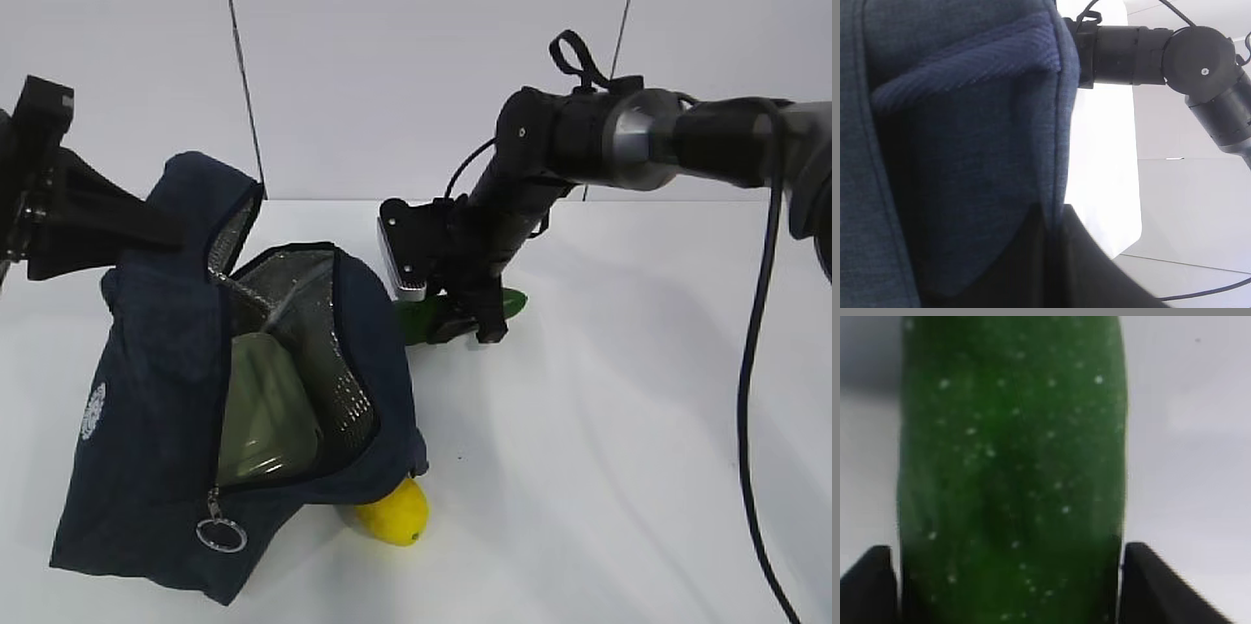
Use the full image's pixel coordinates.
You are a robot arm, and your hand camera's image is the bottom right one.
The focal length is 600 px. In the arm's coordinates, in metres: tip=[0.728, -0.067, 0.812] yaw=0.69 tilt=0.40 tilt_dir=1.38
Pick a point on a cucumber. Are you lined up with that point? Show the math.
Cucumber: pixel (1010, 457)
Spot straight below the gripper: (1006, 585)
Gap right in the picture ≈ -0.006 m
Gap up in the picture ≈ 0.030 m
Picture right, in the arm's axes = (cos(yaw), sin(yaw)) = (cos(0.69), sin(0.69)) = (0.771, 0.637)
Picture up, in the arm's axes = (-sin(yaw), cos(yaw)) = (-0.637, 0.771)
Move = gap right × picture right + gap up × picture up = -0.006 × (0.771, 0.637) + 0.030 × (-0.637, 0.771) = (-0.024, 0.019) m
Goal = tip + move = (0.728, -0.067) + (-0.024, 0.019) = (0.704, -0.048) m
Distance to move = √((-0.024)² + 0.019²) = 0.031 m
Lined up (within 0.02 m)? 0.031 ≥ 0.02, so no
